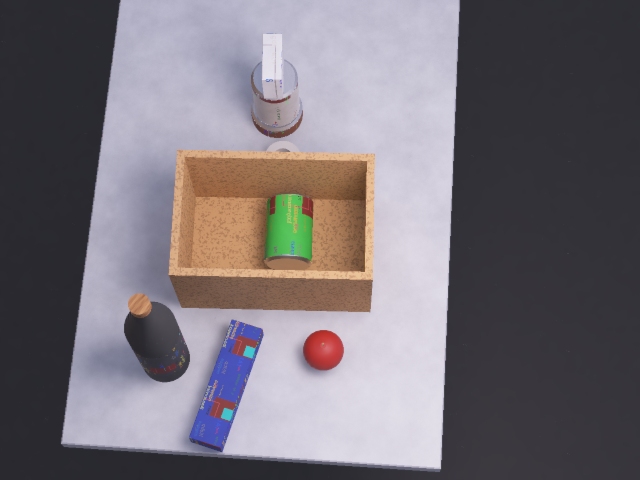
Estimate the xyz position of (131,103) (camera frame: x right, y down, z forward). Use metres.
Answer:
(-0.316, -0.229, 2.268)

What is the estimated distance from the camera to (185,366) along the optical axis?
209.6 cm

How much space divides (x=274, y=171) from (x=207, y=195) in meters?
0.158

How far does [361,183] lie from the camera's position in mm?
2132

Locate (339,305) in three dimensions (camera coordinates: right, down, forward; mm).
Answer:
(30, 102, 2111)

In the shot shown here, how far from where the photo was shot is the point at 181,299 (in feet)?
6.907

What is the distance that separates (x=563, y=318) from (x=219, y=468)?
0.806 m

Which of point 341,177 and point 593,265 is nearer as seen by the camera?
point 341,177

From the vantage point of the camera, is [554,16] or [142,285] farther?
[554,16]

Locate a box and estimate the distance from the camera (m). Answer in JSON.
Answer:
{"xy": [272, 66], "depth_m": 2.050}

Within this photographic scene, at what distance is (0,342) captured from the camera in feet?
9.630

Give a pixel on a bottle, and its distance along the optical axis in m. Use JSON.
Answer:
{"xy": [156, 339], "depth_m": 1.917}

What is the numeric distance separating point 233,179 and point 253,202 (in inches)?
3.32

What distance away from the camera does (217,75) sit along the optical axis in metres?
2.283

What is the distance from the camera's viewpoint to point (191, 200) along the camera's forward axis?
2150 mm

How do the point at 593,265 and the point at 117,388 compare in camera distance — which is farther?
the point at 593,265

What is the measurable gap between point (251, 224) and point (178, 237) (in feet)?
0.686

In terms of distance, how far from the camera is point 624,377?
2889 mm

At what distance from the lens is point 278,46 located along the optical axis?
2.061 metres
